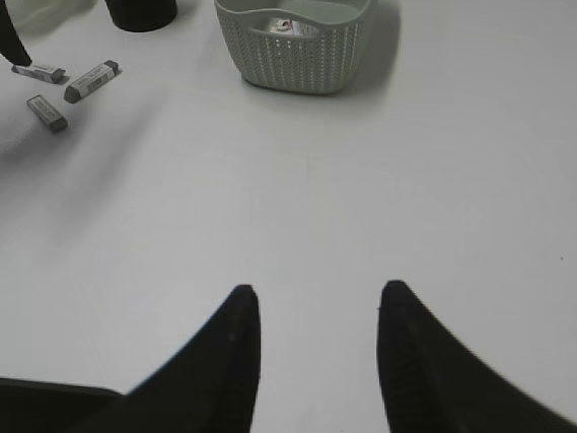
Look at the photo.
Prompt: am I lined up on the basket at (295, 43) to within 2 cm
Response: no

Prompt: After going 90 cm forward, am I still short of the basket?
Response: no

